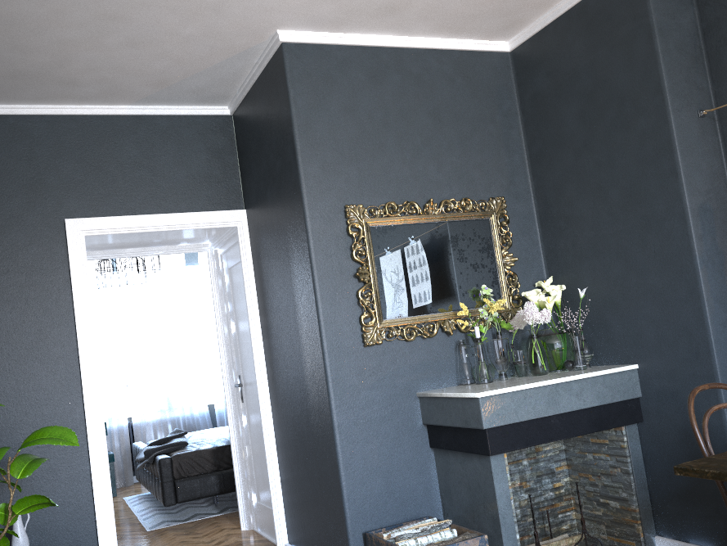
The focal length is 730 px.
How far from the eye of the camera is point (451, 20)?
4100 mm

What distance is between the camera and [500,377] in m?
3.97

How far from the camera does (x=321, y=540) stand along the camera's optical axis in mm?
4060

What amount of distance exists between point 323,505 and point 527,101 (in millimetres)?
2667

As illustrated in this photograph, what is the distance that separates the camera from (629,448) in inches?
149

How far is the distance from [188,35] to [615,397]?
2910mm

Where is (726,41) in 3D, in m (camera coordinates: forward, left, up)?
(3.53, -1.75, 1.11)

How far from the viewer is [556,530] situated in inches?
163

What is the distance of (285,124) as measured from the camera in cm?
400

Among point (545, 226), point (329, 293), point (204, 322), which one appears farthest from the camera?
point (204, 322)

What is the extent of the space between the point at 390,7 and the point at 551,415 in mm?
2253

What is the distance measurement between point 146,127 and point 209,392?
5485 mm

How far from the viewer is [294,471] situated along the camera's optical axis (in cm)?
440

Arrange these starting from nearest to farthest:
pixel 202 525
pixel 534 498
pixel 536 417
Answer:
pixel 536 417 < pixel 534 498 < pixel 202 525

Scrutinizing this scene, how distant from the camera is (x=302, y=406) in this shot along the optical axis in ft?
13.7

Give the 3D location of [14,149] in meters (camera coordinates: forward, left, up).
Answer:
(4.37, 2.12, 0.75)

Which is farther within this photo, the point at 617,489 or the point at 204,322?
the point at 204,322

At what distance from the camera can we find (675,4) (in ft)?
11.9

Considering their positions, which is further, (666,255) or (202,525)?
(202,525)

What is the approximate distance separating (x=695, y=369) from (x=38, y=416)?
3586 millimetres

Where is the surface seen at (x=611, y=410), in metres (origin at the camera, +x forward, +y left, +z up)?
(3.74, -1.27, -0.71)

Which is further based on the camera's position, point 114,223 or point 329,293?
point 114,223

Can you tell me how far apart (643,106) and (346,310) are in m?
1.82
